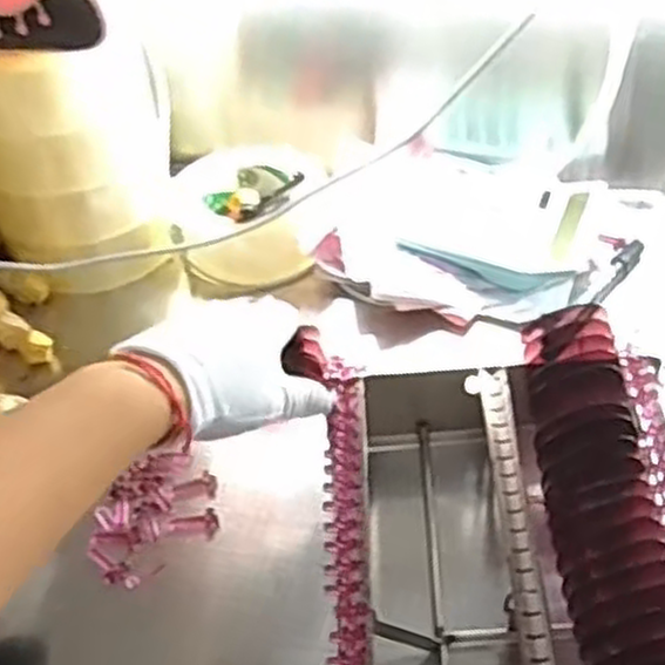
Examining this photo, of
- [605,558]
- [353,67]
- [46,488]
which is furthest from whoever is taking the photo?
[353,67]

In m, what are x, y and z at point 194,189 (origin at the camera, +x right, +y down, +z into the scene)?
(-0.108, -0.111, 0.743)

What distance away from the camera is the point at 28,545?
33.7 cm

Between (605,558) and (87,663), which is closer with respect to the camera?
(605,558)

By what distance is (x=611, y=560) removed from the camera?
407 millimetres

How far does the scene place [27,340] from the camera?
26.29 inches

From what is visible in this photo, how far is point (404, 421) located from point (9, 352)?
30.4cm

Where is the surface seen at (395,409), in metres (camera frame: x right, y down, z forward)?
(0.042, 0.051, 0.583)

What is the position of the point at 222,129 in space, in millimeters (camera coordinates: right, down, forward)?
(-96, -178, 841)

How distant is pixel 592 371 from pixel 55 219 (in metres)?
0.438

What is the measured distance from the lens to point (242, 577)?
0.630 metres

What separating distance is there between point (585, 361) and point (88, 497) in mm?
273

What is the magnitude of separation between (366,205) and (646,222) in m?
0.225

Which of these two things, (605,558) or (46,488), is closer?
(46,488)

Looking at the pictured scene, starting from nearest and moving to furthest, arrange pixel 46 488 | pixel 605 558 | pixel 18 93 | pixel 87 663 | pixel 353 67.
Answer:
pixel 46 488
pixel 605 558
pixel 87 663
pixel 18 93
pixel 353 67

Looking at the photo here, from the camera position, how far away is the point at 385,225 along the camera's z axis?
2.310 feet

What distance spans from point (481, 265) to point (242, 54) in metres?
0.325

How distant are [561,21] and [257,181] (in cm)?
28.3

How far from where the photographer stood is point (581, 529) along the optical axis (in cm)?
42.5

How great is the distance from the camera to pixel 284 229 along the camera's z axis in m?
0.704

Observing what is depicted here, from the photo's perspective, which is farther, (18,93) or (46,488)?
(18,93)

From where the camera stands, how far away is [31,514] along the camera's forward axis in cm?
34.0

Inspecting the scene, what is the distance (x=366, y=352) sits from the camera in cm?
69.6
